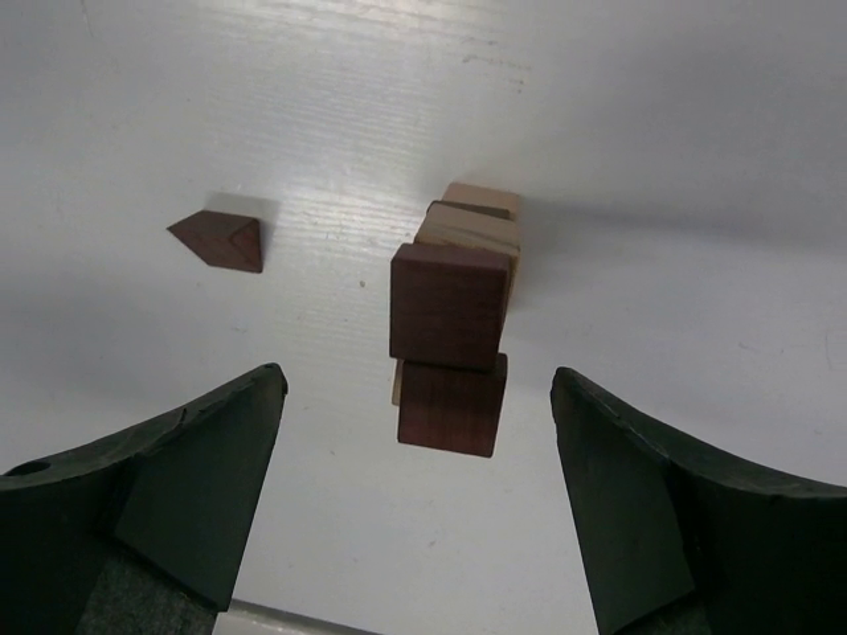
Is the tower at pixel (x=450, y=311) less than 50 mm away from the gripper tips or not? Format: JSON
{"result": true}

